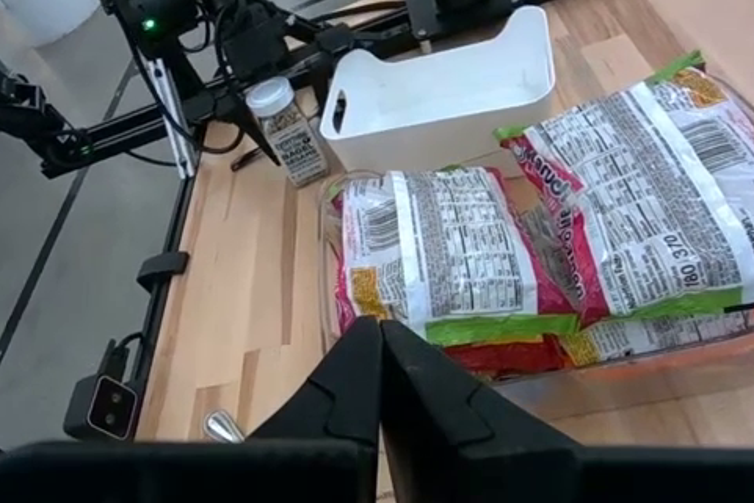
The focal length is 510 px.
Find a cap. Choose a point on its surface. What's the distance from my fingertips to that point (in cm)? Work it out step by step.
Where the fingertips would meet: at (383, 340), depth ≈ 10.9 cm
Cap: at (271, 94), depth ≈ 46.6 cm
Ahead = object depth - fingertip depth = 46.6 - 10.9 = 35.7 cm
Right of the fingertips ≈ -6.8 cm
Down from the fingertips ≈ -16.4 cm
Straight-line distance = √(ahead² + right² + down²) = √(35.7² + (-6.8)² + (-16.4)²) = 39.9 cm
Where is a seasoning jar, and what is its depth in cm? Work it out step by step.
Location: (286, 126)
Opposite edges: (262, 82), (312, 181)
Span in pixels = √((312 - 262)² + (181 - 82)²) = 111 px
Physical span ≈ 11.0 cm
Distance = focal length × physical span / span in pixels = 510 × 11.0 / 111 = 50.5 cm
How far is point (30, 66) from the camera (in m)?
3.964
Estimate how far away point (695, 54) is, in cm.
28.1
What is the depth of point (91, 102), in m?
3.115
